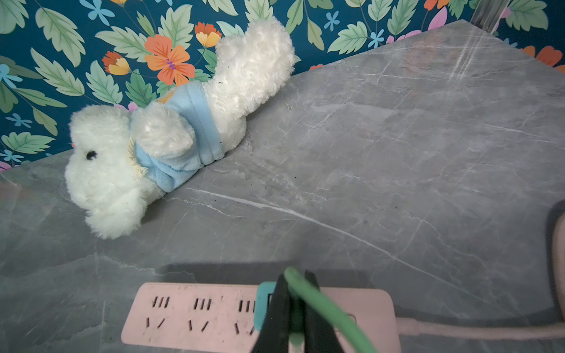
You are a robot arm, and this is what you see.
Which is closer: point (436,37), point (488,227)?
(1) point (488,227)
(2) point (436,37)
1
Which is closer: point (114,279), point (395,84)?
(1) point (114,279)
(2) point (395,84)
1
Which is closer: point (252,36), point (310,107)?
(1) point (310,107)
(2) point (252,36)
2
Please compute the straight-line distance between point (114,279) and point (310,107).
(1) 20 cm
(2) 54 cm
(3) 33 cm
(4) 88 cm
3
